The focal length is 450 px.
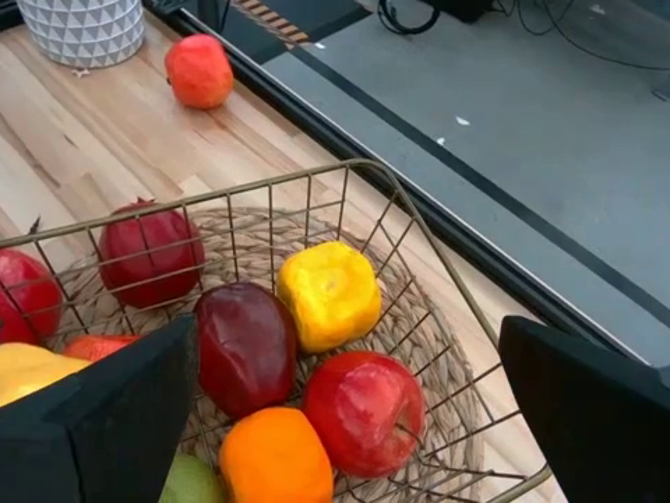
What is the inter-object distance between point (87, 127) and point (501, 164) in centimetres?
154.7

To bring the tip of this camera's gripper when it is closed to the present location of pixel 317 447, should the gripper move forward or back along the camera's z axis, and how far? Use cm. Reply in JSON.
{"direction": "forward", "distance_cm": 15.5}

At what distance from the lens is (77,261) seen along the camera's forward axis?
0.385 metres

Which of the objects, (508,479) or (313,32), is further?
(313,32)

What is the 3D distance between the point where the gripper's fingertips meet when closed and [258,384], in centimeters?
19.8

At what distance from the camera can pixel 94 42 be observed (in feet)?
1.614

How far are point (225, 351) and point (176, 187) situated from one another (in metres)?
0.221

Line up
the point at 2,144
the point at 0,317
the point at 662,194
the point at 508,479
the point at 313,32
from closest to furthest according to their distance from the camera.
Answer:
the point at 0,317 → the point at 508,479 → the point at 2,144 → the point at 662,194 → the point at 313,32

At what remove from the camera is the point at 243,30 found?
192.2 cm

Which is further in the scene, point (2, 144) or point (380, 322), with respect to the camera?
point (2, 144)

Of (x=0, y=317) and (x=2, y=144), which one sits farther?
(x=2, y=144)

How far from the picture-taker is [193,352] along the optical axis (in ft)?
0.317

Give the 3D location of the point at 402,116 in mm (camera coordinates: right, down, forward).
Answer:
(262, -524, 1785)

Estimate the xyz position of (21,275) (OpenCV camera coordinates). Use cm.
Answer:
(-21.1, 1.7, 29.5)

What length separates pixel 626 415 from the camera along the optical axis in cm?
7.3

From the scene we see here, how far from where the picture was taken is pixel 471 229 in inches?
18.25

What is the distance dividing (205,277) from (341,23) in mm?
1993

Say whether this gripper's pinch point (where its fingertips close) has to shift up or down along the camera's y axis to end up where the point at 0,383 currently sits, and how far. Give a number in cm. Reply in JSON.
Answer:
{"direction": "down", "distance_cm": 4.3}

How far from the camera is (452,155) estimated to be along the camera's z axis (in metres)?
1.709

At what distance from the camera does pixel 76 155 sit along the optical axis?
447 mm

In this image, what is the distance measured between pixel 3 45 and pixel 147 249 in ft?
1.401

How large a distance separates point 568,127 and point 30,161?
1.982 m

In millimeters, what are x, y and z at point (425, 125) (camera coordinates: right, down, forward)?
(347, -489, 1779)

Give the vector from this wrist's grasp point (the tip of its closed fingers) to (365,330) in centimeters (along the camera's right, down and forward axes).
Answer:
(1.6, 3.8, 22.2)

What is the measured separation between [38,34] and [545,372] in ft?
1.972

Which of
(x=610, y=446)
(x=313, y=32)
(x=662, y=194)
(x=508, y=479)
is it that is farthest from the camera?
(x=313, y=32)

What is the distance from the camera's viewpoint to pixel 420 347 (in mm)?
388
